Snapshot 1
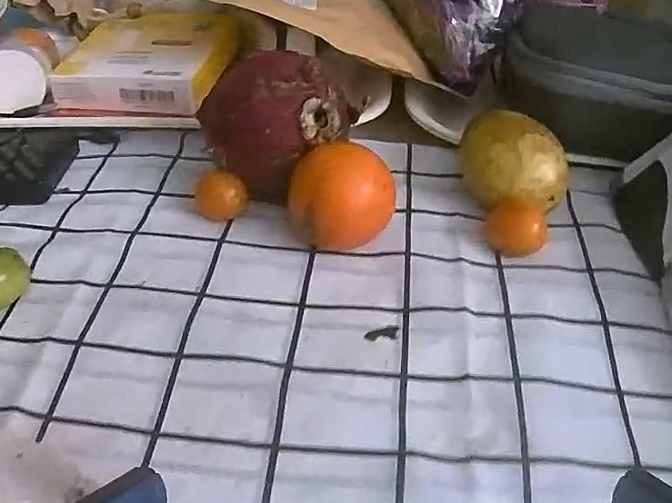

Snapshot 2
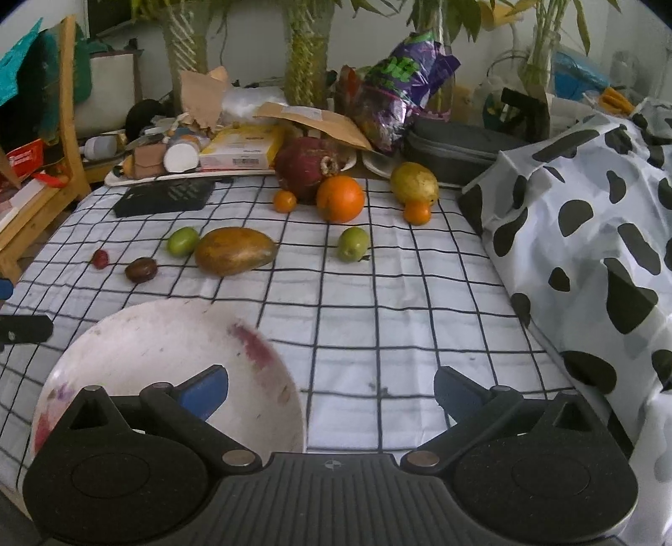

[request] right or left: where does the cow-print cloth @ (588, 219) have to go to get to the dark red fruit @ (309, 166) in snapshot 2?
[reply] left
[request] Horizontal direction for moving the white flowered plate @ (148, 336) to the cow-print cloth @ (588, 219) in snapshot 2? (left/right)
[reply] right
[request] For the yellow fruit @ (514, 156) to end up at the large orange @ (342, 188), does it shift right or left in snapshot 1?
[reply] left
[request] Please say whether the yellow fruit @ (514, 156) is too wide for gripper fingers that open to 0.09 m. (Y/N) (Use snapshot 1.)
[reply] N
